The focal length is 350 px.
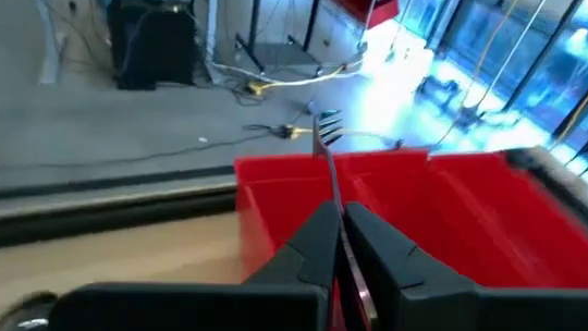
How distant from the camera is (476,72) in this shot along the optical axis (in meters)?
3.209

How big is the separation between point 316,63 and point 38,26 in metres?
2.176

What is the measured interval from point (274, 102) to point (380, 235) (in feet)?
8.442

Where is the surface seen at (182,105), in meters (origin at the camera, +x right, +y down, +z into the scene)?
(-0.728, -0.395, 2.319)

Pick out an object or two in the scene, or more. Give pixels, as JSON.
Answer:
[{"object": "fork", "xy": [327, 147]}]

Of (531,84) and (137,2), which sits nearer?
(137,2)

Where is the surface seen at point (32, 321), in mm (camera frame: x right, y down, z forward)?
(-190, 113, 261)

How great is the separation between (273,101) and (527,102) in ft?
7.061

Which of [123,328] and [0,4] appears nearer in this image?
[123,328]

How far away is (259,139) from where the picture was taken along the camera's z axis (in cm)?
224.0

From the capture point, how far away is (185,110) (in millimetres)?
2281

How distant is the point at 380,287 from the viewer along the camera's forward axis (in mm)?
66

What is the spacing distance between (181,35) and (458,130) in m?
2.186

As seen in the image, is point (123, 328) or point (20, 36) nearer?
point (123, 328)

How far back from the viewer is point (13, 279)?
28.9cm

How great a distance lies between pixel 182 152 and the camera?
1.964 metres

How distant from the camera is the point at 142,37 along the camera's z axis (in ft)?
7.119

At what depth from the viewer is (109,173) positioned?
1738 millimetres
